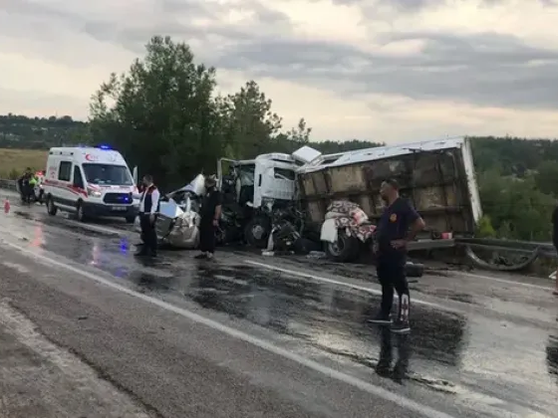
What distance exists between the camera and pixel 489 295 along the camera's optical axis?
10880 millimetres

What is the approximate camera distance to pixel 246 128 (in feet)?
126

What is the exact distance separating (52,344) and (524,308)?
6.58 m

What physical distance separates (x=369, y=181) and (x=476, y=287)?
451 cm

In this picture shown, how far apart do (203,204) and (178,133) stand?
21.7m

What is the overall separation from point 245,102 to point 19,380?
3482cm

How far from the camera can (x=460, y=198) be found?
580 inches

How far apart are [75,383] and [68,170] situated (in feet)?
64.9

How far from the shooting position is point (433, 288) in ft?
37.2

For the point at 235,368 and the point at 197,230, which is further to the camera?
the point at 197,230

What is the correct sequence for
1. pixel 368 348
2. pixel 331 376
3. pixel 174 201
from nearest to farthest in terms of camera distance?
pixel 331 376 → pixel 368 348 → pixel 174 201

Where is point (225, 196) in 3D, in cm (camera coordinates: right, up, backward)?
(-142, 33, -1809)

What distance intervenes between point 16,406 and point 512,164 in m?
41.5

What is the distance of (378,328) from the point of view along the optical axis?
784 centimetres

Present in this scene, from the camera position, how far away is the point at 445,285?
11.8m

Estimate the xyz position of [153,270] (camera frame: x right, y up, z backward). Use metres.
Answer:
(-2.24, -1.10, -12.14)

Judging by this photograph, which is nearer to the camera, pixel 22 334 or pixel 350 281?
pixel 22 334

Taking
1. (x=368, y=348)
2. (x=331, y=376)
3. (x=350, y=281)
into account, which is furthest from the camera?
(x=350, y=281)

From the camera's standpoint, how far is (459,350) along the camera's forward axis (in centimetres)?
698

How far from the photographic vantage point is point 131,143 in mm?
35838

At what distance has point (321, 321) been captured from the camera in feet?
26.7

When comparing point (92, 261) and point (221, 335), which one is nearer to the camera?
point (221, 335)

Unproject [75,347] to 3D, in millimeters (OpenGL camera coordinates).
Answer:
(-1970, -1344, -6565)
